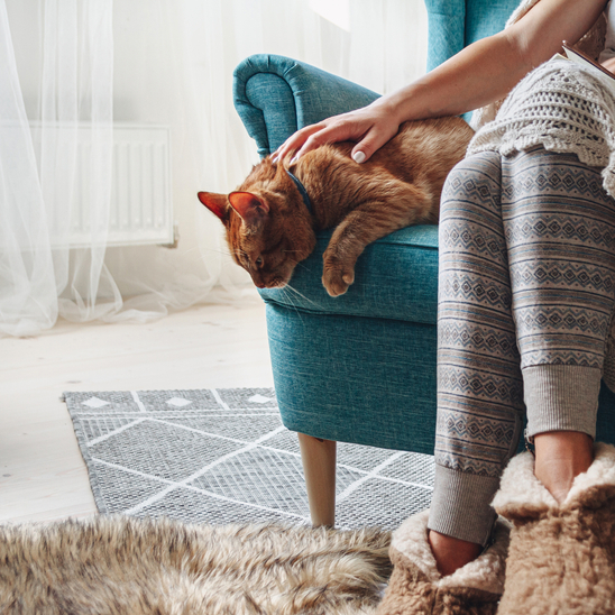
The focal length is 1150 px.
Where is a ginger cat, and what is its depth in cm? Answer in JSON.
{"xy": [337, 202], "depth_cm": 139.5}
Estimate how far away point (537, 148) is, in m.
1.113
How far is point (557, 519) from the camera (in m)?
1.019
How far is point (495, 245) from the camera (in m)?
1.130
